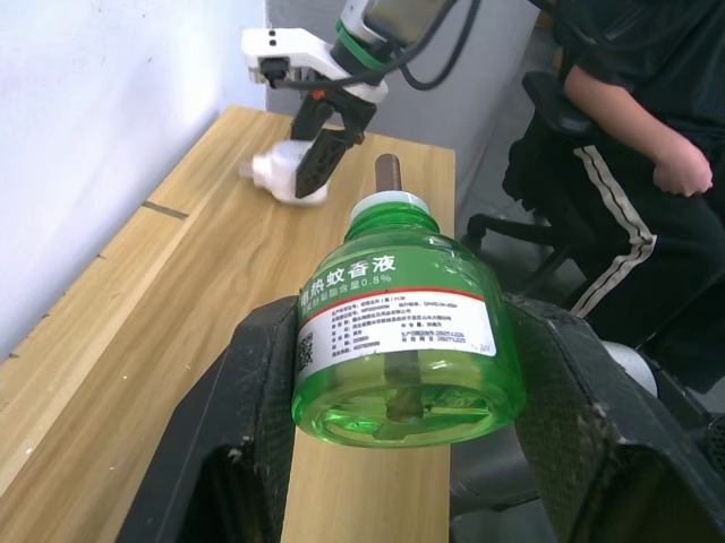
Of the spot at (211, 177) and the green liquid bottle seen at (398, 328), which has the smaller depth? the green liquid bottle seen at (398, 328)
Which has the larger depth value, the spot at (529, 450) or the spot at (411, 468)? the spot at (411, 468)
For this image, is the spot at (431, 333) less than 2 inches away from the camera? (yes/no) no
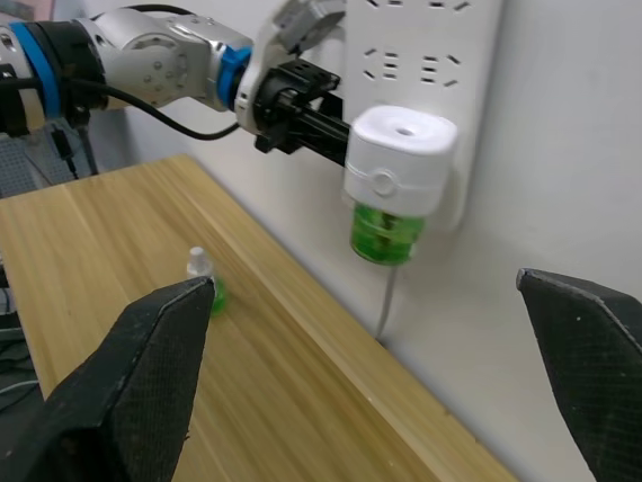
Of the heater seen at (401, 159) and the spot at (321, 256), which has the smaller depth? the heater seen at (401, 159)
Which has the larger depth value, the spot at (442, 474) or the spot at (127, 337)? the spot at (442, 474)
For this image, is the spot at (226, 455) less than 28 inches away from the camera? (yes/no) yes
